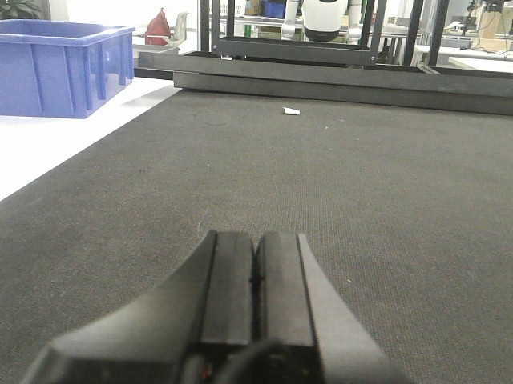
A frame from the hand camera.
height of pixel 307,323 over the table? 0.151 m
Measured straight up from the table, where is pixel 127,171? 0.000 m
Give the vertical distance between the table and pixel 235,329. 0.150 m
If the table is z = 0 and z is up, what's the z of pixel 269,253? 0.149 m
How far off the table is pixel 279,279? 0.149 m
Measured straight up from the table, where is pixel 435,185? 0.000 m
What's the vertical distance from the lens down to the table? 0.207 m
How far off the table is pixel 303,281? 0.149 m
